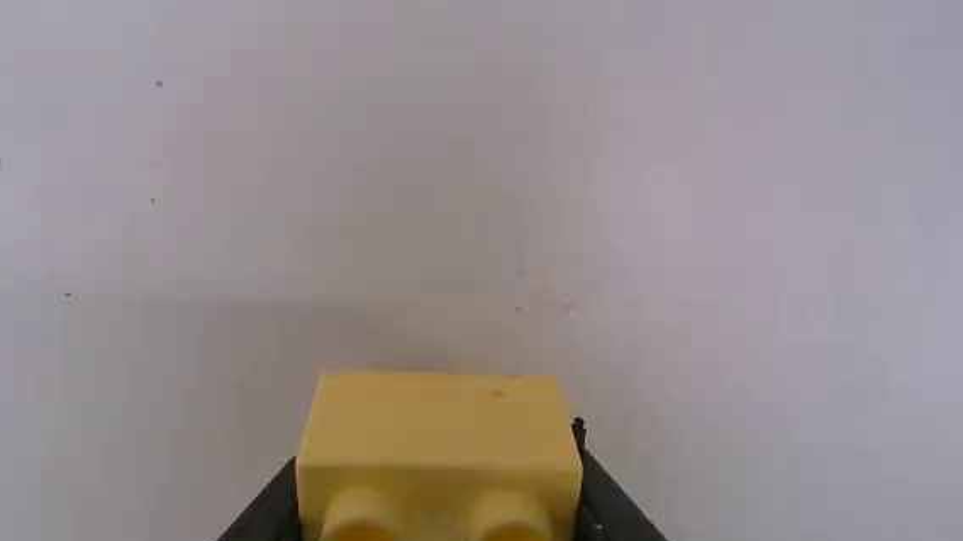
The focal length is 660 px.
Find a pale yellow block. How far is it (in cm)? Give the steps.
Position in the image: (438, 480)
Endpoints: (300, 508), (575, 508)
Size in pixels = 575 - 300 = 275 px
Real size ~ 3.2 cm
Depth = focal length * real size / size in pixels = 660 * 3.2 / 275 = 7.7 cm
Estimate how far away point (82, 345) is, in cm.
12.0
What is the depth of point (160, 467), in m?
0.121
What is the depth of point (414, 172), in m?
0.114
